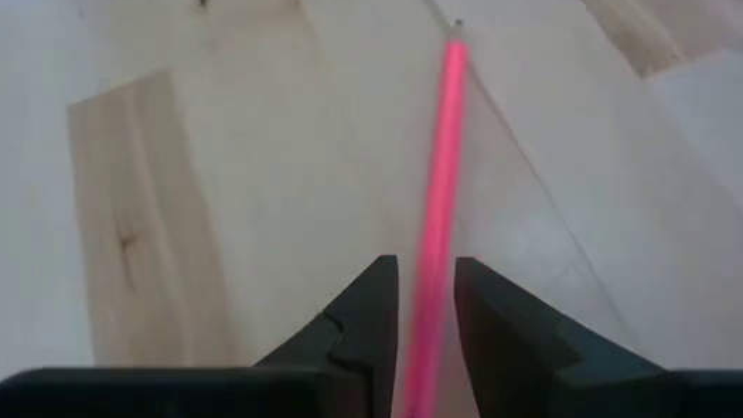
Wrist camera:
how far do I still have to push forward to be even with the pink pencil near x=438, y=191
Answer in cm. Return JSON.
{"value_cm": 2.8}

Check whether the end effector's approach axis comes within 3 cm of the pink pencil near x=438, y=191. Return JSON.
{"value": true}

